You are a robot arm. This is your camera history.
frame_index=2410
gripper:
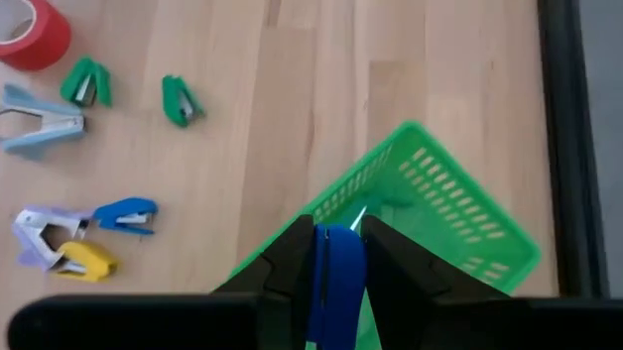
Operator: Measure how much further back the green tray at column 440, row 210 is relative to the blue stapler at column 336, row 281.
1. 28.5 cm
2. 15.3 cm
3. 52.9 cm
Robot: 2. 15.3 cm
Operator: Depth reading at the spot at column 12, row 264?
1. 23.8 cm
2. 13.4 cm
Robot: 1. 23.8 cm
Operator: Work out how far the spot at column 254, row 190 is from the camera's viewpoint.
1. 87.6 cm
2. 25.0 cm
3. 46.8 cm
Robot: 2. 25.0 cm
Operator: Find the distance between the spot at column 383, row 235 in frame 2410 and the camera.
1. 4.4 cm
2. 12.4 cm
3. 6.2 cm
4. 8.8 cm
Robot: 4. 8.8 cm
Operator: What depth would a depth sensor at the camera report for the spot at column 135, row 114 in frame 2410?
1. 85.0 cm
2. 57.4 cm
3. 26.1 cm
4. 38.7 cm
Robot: 3. 26.1 cm
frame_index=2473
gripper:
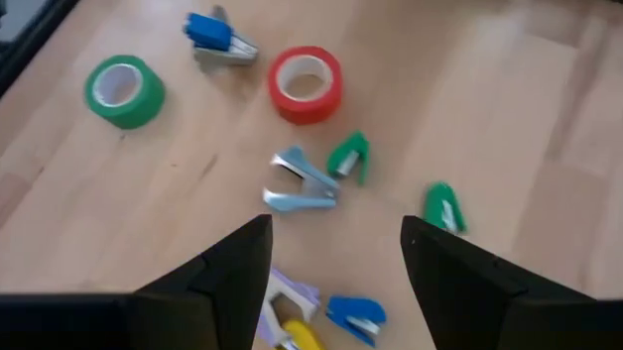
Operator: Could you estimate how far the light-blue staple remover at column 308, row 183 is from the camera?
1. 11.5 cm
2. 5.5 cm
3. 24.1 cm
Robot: 3. 24.1 cm
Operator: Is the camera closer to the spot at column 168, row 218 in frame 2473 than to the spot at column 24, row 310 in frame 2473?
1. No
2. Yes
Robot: 1. No
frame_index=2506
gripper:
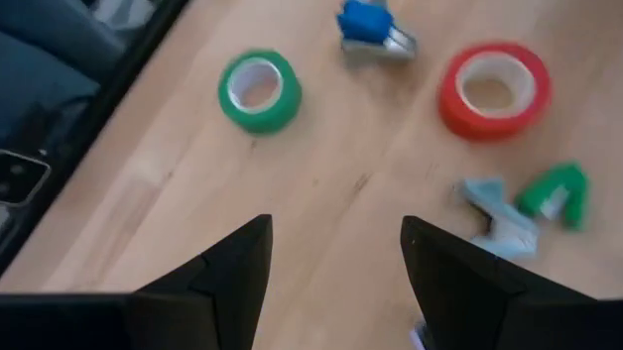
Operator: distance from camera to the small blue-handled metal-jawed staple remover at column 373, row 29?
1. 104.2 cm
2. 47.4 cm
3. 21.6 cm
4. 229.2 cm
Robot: 3. 21.6 cm
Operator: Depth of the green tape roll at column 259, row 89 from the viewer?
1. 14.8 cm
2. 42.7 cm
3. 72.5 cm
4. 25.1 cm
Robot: 4. 25.1 cm
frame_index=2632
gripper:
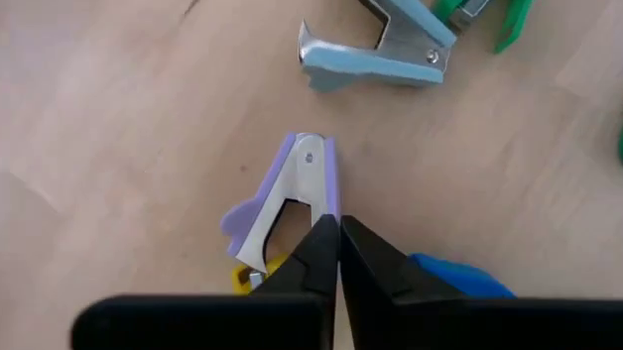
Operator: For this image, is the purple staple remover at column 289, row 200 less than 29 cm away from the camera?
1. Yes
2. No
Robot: 1. Yes
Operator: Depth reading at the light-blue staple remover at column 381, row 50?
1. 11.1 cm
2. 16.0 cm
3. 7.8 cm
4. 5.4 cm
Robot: 1. 11.1 cm
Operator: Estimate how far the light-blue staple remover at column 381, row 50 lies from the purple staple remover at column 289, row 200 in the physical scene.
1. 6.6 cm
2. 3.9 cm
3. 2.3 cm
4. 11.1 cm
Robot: 1. 6.6 cm
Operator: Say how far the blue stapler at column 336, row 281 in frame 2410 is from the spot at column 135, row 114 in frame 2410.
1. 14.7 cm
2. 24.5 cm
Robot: 2. 24.5 cm
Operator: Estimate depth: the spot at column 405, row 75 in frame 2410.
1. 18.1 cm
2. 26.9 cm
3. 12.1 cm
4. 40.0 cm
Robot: 2. 26.9 cm
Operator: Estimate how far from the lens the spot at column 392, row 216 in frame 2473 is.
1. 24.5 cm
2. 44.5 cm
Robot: 1. 24.5 cm
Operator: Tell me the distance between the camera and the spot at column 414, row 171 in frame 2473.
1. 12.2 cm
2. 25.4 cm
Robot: 2. 25.4 cm
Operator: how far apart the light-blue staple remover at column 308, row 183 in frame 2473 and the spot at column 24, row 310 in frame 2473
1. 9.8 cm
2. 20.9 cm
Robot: 2. 20.9 cm
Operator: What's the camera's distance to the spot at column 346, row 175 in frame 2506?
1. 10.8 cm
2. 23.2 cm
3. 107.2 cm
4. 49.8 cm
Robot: 2. 23.2 cm
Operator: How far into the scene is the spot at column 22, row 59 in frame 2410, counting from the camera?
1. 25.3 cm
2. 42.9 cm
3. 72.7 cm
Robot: 1. 25.3 cm
